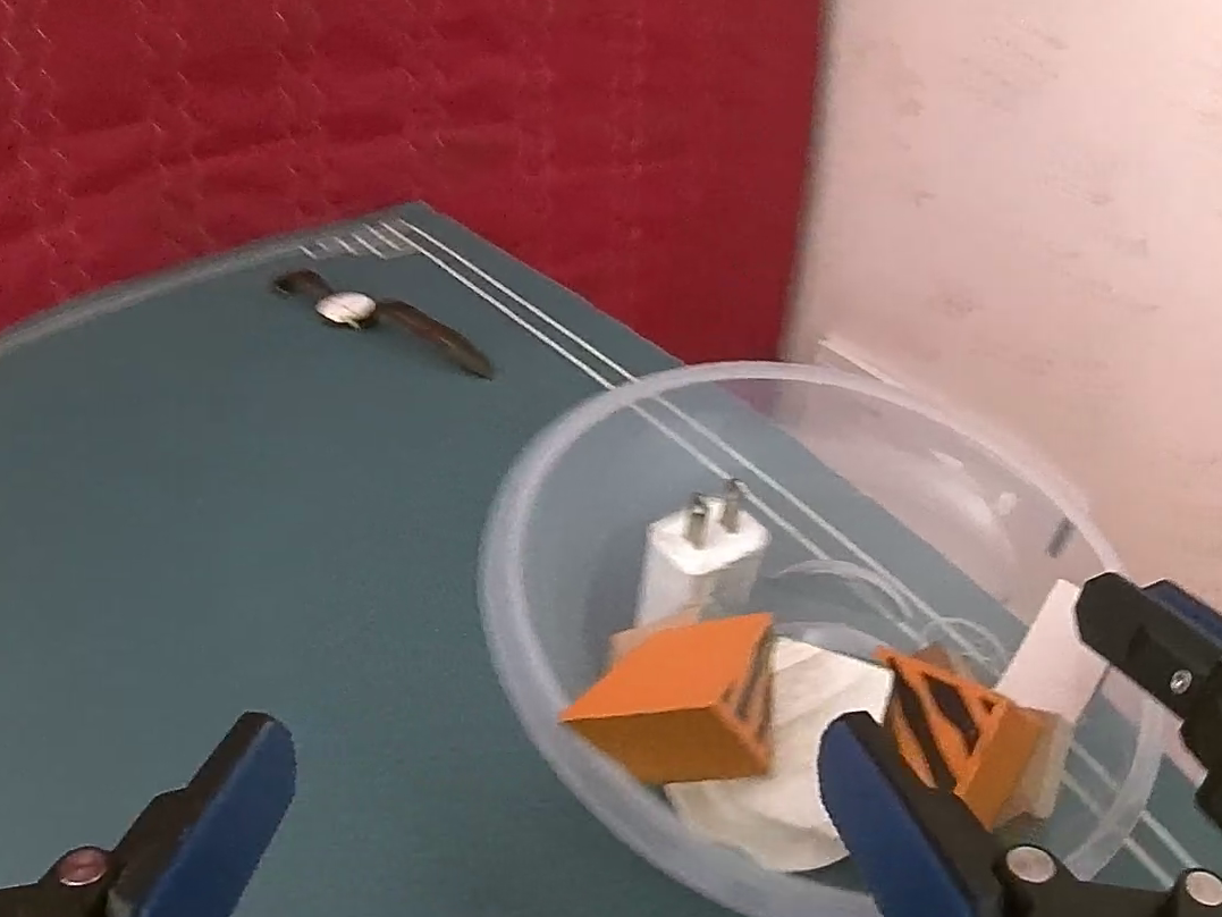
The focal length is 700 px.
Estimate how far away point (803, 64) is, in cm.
63.0
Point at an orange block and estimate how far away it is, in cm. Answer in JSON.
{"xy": [680, 709], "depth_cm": 12.6}
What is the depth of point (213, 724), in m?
0.18
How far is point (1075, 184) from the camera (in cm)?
48.7
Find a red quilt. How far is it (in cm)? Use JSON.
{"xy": [554, 39], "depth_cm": 49.2}
